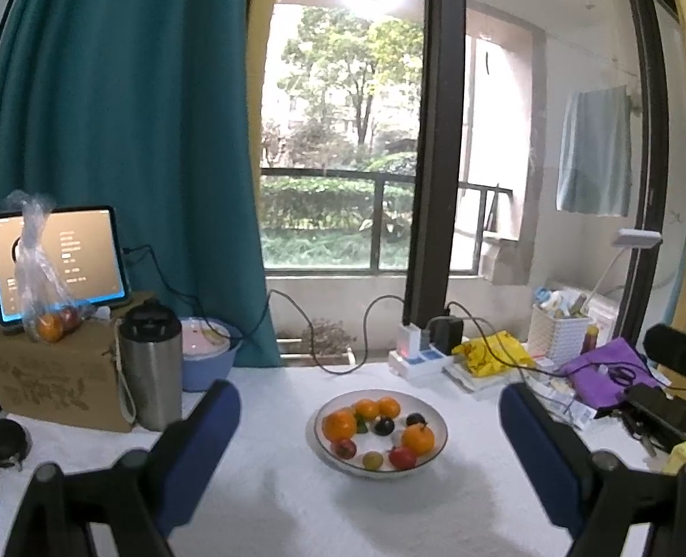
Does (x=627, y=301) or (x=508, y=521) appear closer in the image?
(x=508, y=521)

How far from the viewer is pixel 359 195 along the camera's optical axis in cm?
80.5

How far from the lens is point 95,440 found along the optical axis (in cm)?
36.1

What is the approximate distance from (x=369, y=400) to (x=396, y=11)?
79.5cm

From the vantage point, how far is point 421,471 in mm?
388

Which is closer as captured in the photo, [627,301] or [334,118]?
[334,118]

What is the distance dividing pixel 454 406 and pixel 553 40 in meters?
1.056

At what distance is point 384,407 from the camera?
1.589 ft

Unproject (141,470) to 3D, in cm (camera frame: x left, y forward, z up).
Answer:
(5.2, 6.9, -4.7)

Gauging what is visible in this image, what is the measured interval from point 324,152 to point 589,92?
90.3cm

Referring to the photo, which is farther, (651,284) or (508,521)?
(651,284)

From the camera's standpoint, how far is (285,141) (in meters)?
0.723

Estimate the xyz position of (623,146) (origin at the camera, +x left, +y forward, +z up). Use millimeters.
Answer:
(-988, 899, 489)

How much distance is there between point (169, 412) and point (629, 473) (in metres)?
0.496

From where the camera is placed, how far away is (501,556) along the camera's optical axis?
0.814 ft

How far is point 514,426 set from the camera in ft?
0.316

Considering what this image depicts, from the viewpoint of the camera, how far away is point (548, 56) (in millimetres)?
762

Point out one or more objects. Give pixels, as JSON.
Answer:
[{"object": "plastic bag", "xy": [41, 278]}]
